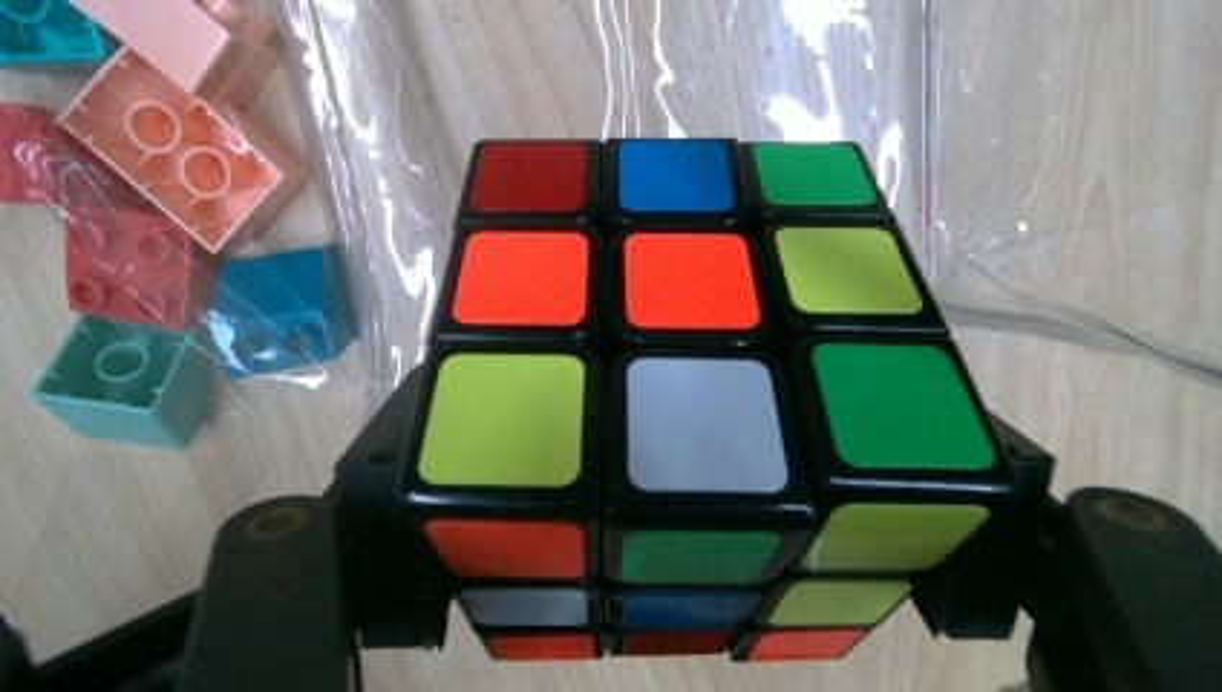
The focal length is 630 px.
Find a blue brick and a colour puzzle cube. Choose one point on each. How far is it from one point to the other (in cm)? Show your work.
Blue brick: pixel (281, 324), depth ≈ 17.8 cm
Colour puzzle cube: pixel (707, 454), depth ≈ 6.7 cm
Difference across the image ≈ 10.6 cm
Depth difference = 17.8 − 6.7 = 11.1 cm
Total distance = √(difference across the image² + depth difference²) = √(10.6² + 11.1²) = 15.3 cm
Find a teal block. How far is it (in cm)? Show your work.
Location: (125, 382)
Edges: (116, 438), (129, 324)
Apparent size = √((129 − 116)² + (438 − 324)²) = 115 px
Physical size ≈ 3.5 cm
Distance = focal length × physical size ÷ apparent size = 630 × 3.5 ÷ 115 = 19.2 cm
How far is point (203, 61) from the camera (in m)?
0.15
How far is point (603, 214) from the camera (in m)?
0.09
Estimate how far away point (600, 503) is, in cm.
6.4
